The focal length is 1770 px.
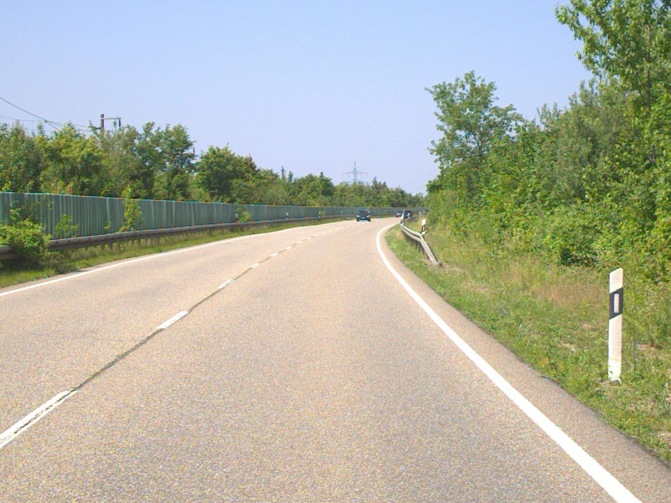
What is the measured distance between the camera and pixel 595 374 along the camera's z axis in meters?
17.2

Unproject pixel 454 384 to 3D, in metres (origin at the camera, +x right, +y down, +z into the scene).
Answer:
(1.08, 1.19, 16.07)

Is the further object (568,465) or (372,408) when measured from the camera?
(372,408)

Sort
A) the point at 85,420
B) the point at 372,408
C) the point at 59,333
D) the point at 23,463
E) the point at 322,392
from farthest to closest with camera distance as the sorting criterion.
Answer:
the point at 59,333 > the point at 322,392 > the point at 372,408 > the point at 85,420 > the point at 23,463

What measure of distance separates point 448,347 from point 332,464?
30.5 ft

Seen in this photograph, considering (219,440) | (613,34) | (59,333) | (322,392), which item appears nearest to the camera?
(219,440)

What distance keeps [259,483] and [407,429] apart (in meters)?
2.77

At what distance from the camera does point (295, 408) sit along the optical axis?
13.8 metres

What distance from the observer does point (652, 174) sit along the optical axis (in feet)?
104

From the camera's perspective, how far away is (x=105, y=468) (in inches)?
408

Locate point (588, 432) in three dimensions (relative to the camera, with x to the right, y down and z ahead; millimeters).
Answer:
(1801, 1280, 12643)

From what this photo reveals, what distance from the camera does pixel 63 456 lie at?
1081 centimetres

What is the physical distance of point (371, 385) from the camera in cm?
1562

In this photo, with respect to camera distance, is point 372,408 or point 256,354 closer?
point 372,408

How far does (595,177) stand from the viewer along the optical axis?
39.9 metres

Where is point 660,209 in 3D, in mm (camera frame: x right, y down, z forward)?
(5782, -734, 31497)

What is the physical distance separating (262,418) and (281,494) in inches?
135

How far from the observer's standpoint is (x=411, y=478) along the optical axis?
1021 cm

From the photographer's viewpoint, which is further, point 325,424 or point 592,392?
point 592,392

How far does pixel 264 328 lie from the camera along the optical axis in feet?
74.9

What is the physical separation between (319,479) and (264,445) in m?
1.46

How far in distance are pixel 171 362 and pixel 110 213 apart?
38.6 m

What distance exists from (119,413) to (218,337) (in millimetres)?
7801
